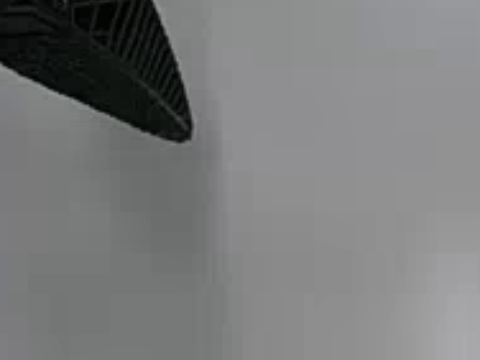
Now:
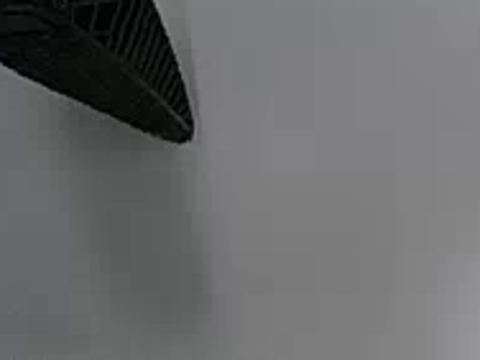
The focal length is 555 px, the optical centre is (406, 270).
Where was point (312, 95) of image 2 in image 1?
[271, 97]
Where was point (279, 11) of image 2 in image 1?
[240, 21]
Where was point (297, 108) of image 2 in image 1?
[257, 108]
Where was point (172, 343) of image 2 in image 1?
[142, 321]
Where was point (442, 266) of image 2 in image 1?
[394, 254]
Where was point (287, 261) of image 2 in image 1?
[248, 247]
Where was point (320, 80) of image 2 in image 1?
[278, 83]
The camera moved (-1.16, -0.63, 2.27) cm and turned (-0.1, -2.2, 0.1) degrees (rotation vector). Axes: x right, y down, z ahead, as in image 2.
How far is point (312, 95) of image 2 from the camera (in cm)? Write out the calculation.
Same point in image 1: (271, 97)
Lens distortion: small
With the camera's turn undone = (271, 97) rotated by (0.1, 2.2, -0.1) degrees = (293, 98)
Disparity in x = 293 - 312 = -19 px
Pixels from centre = 293 - 406 = -113 px
Depth = (focal length * move right - pixels from centre * move ahead) / disparity = (555 * (-1.16) - (-113) * 2.27) / (-19) = (-643.8 - (-256.51)) / (-19) = -387.29 / (-19) = 20.4 cm
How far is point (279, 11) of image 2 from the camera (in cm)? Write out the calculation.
Same point in image 1: (240, 21)
Lens distortion: small
With the camera's turn undone = (240, 21) rotated by (0.1, 2.2, -0.1) degrees = (262, 23)
Disparity in x = 262 - 279 = -17 px
Pixels from centre = 262 - 406 = -144 px
Depth = (focal length * move right - pixels from centre * move ahead) / disparity = (555 * (-1.16) - (-144) * 2.27) / (-17) = (-643.8 - (-326.88)) / (-17) = -316.92 / (-17) = 18.6 cm
